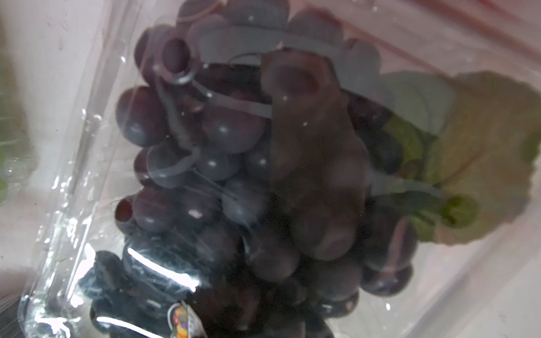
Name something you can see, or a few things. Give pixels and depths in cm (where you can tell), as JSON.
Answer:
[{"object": "purple grape box", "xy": [258, 154]}, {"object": "small round sticker", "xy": [181, 321], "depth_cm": 9.0}]

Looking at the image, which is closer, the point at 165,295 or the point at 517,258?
the point at 165,295

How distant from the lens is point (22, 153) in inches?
5.76

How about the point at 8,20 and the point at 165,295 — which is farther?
the point at 8,20

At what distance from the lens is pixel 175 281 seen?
0.293ft

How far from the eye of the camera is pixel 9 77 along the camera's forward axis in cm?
14.0

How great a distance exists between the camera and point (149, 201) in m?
0.087

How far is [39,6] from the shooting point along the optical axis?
0.135 meters

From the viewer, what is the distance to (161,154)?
0.087m

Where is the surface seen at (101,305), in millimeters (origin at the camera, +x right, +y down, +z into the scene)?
(-65, 49, 97)

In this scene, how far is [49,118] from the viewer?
146mm

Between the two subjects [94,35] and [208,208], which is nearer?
[208,208]

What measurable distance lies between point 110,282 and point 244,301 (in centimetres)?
5.1

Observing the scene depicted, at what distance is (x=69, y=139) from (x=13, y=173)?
0.039 m

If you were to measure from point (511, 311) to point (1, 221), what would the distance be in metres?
0.297

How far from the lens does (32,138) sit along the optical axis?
149mm

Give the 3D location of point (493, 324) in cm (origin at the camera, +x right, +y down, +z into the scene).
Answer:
(10.8, 7.3, 16.6)

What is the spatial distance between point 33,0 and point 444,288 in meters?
0.254
